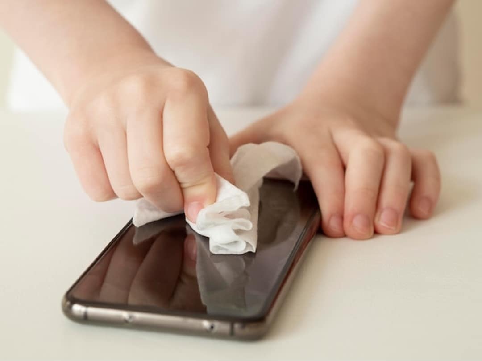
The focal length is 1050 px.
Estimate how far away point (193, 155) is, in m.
0.373
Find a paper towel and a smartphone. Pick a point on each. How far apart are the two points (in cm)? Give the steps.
Paper towel: at (236, 199), depth: about 37.6 cm
Smartphone: at (197, 275), depth: about 35.3 cm
Gap across the image: about 2.8 cm
Depth gap = 37.6 - 35.3 = 2.3 cm
Straight-line distance = sqrt(gap across the image^2 + depth gap^2) = sqrt(2.8^2 + 2.3^2) = 3.6 cm
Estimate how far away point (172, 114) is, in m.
0.379
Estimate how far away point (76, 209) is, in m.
0.422
